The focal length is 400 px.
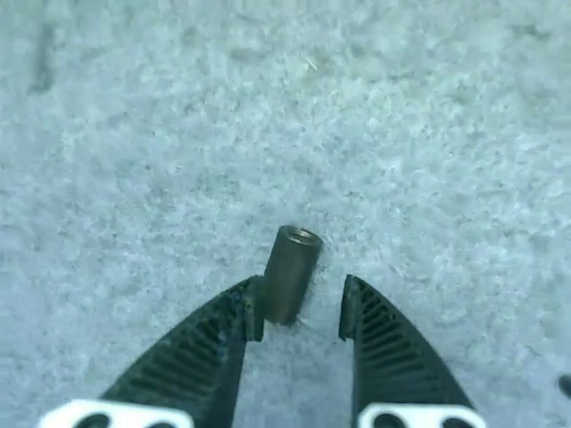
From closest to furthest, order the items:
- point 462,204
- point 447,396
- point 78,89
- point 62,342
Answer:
point 447,396 → point 462,204 → point 78,89 → point 62,342

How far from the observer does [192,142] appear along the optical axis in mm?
162

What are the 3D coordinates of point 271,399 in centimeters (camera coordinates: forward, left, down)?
(17.3, 1.0, 7.9)

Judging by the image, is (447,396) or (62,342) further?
(62,342)

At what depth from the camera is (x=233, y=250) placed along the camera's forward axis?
0.17 metres

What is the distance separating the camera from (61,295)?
0.19m

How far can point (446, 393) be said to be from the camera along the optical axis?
8.1cm

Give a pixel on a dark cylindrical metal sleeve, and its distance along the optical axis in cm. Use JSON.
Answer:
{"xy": [292, 272], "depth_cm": 14.8}

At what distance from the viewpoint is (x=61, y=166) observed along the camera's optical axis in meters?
0.18

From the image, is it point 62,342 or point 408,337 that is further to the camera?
point 62,342

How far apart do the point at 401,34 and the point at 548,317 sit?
11.4 cm

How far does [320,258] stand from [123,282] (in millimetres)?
89

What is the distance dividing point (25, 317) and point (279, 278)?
0.13 metres

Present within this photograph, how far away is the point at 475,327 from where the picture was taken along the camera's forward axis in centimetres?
15.0

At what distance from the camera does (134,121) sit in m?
0.17

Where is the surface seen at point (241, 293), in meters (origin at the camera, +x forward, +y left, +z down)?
(0.102, 0.014, 0.020)

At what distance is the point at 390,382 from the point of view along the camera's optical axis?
8.4cm
